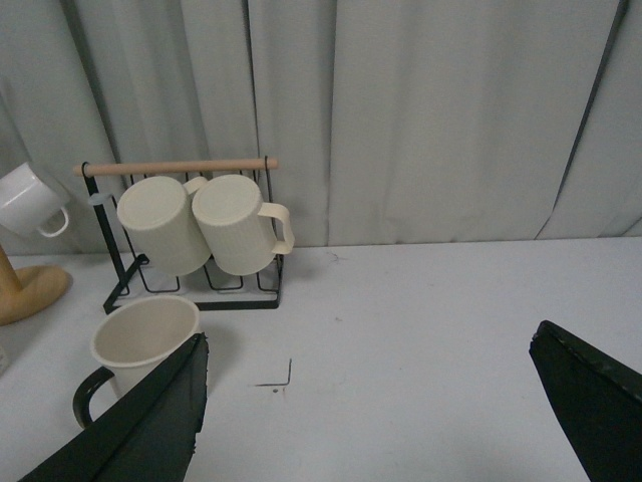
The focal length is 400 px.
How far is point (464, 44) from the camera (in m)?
0.467
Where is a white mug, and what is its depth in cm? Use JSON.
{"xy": [233, 215], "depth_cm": 41.4}
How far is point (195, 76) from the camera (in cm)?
47.1
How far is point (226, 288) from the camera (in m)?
0.537
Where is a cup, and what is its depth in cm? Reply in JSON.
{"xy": [27, 201], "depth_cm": 46.9}
